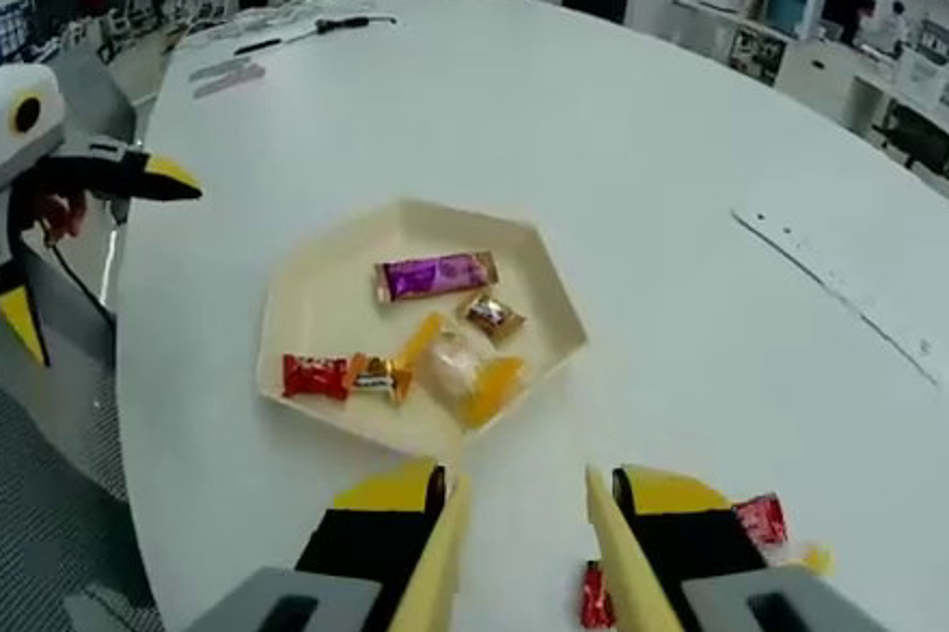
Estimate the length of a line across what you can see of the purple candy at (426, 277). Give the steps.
True size ~ 8.1 cm
Edge pixels: (381, 283), (494, 269)
Size in the image = sqrt((494 - 381)**2 + (283 - 269)**2) = 114 px
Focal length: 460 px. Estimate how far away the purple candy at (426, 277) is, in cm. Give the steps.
Depth = focal length * true size / size in the image = 460 * 8.1 / 114 = 32.7 cm
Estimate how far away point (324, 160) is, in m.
0.455
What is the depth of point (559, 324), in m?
0.291
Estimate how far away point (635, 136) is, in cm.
56.6
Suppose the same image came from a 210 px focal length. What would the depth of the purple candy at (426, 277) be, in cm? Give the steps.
Depth = focal length * true size / size in the image = 210 * 8.1 / 114 = 14.9 cm
